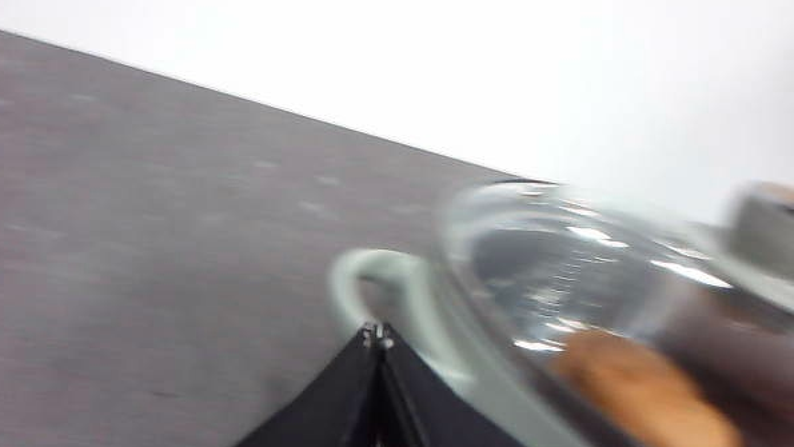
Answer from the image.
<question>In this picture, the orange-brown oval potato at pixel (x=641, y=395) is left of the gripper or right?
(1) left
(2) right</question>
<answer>2</answer>
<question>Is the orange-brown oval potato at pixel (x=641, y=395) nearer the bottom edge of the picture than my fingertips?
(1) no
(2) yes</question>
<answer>2</answer>
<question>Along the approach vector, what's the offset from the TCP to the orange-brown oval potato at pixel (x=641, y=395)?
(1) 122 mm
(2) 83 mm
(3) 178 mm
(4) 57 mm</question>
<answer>1</answer>
